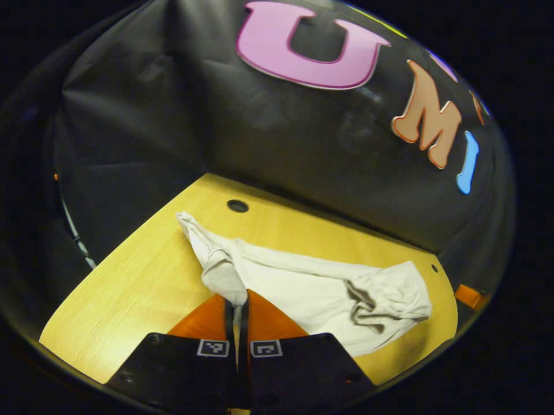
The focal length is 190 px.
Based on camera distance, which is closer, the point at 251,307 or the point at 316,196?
the point at 251,307

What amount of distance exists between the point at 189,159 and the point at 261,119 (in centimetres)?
22.3

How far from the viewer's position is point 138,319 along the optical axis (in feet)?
0.413

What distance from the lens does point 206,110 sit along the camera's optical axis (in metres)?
0.335

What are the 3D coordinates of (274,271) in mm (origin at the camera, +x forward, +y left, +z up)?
(259, 1, -107)

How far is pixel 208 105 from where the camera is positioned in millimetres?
324

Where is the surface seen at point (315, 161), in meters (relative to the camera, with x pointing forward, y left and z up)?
(0.402, -0.091, 0.118)

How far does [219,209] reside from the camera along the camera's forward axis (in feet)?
1.181

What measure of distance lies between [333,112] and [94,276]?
1.637 feet

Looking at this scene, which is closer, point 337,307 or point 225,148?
point 337,307

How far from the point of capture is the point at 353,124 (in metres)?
0.326

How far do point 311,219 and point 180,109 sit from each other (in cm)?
44.1

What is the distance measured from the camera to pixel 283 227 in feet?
1.284

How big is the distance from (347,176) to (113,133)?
1.839 feet

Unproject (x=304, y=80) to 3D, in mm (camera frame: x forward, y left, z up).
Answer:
(270, -68, 271)

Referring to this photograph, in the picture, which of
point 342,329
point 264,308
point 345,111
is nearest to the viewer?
point 264,308

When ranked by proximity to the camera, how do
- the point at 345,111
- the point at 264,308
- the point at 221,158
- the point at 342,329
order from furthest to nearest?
the point at 221,158, the point at 345,111, the point at 342,329, the point at 264,308

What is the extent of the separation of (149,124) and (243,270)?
1.325 ft

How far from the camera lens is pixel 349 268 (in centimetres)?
30.3

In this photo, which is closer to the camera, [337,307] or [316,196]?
[337,307]

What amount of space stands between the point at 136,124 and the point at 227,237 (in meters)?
0.354

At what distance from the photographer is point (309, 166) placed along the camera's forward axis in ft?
1.359

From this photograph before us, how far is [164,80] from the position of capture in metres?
0.256
